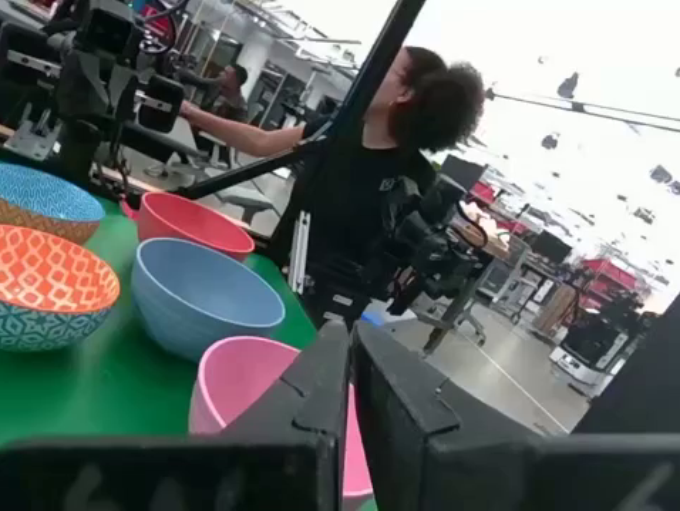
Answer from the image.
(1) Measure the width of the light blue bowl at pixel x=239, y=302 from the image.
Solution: 0.129 meters.
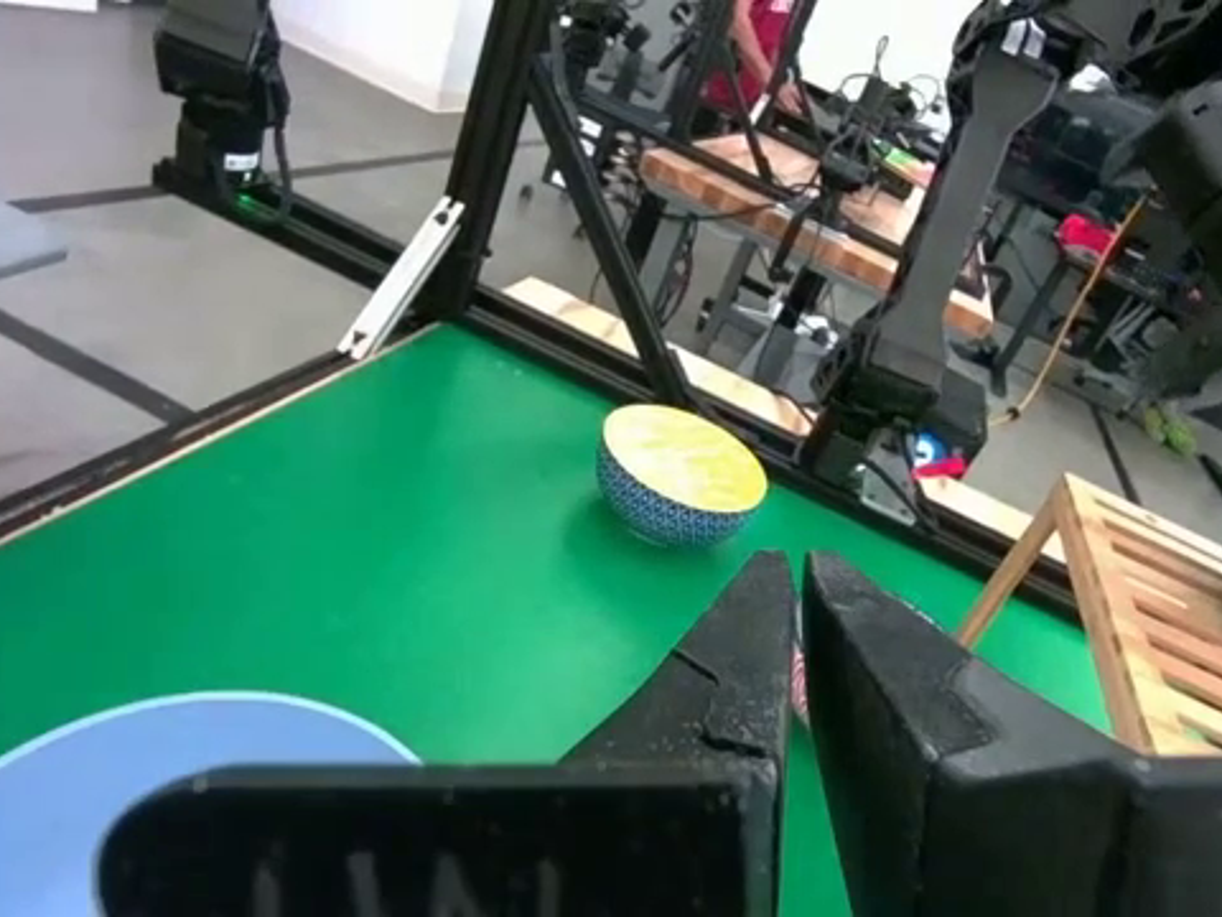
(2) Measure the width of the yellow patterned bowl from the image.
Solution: 0.112 meters.
